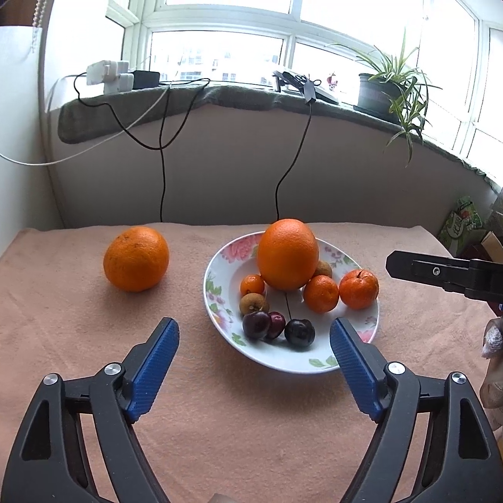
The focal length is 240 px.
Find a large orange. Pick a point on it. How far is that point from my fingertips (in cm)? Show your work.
Where the fingertips would meet: pixel (254, 319), depth ~ 13.1 cm
Large orange: pixel (288, 252), depth ~ 21.9 cm
Ahead = object depth - fingertip depth = 21.9 - 13.1 = 8.8 cm
Right of the fingertips ~ 3.2 cm
Down from the fingertips ~ -3.9 cm
Straight-line distance = sqrt(ahead**2 + right**2 + down**2) = sqrt(8.8**2 + 3.2**2 + (-3.9)**2) = 10.1 cm
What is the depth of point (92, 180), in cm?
37.6
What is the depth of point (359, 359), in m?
0.08
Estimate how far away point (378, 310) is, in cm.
21.0
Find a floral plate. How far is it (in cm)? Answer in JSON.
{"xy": [234, 260], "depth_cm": 25.5}
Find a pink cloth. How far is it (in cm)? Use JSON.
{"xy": [238, 428], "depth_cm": 14.5}
